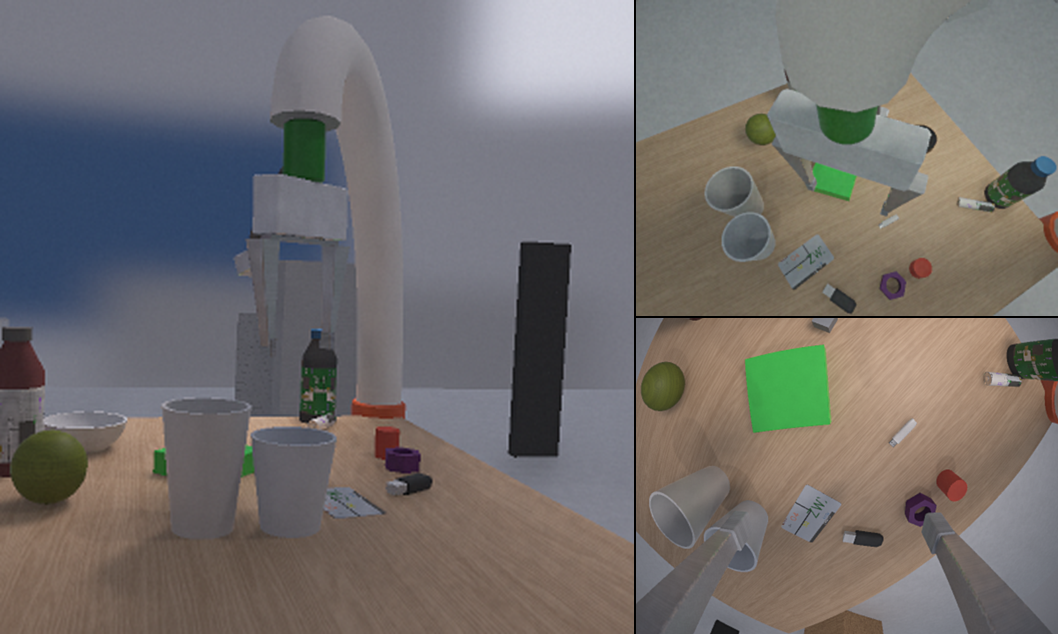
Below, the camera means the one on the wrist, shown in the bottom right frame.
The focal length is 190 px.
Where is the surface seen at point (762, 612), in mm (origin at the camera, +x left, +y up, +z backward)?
(222, -366, -394)

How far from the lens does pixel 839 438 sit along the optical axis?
22.2 centimetres

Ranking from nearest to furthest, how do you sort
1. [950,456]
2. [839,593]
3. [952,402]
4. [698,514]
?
[698,514]
[952,402]
[950,456]
[839,593]

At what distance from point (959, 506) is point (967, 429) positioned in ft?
0.39

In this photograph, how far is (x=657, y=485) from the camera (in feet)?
0.80

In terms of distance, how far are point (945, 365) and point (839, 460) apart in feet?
0.58

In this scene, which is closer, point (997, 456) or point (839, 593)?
point (997, 456)

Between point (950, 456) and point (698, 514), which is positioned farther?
point (950, 456)

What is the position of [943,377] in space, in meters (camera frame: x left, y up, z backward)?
(-0.117, 0.118, -0.193)

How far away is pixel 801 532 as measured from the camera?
0.902ft

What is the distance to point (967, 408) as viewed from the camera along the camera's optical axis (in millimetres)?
207

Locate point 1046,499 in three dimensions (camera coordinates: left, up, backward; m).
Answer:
(-1.779, -0.223, -1.061)

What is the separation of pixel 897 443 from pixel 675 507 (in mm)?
297

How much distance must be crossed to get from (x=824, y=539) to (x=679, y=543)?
0.674ft

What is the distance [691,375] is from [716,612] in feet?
9.27

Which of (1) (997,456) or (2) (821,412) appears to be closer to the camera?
(2) (821,412)

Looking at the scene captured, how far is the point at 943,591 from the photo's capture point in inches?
55.09

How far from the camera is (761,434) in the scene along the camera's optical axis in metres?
0.22

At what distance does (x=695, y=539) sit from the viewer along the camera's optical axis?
0.15 m

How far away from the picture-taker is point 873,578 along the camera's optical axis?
0.32 m

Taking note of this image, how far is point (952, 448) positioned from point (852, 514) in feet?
0.53

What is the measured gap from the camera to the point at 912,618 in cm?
159.6

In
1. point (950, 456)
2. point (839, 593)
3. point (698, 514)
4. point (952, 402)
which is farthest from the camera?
point (839, 593)
